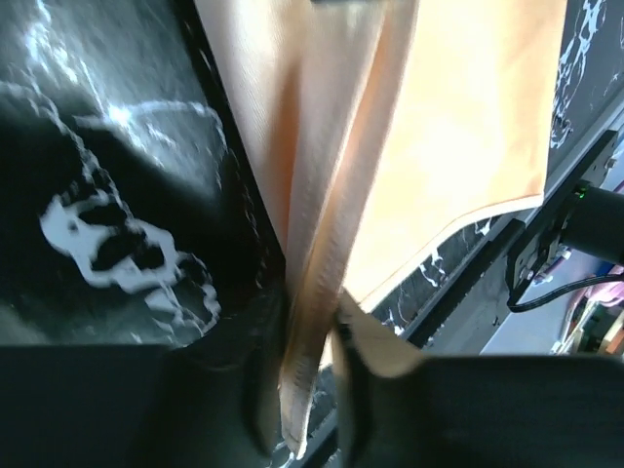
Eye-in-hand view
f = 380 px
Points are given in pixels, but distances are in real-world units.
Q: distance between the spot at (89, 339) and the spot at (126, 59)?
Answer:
~8.2cm
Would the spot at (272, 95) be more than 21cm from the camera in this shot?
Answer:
no
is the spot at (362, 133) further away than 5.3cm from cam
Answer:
yes
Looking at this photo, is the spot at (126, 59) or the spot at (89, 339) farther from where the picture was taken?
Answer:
the spot at (89, 339)
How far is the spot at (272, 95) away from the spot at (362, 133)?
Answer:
~3.2cm
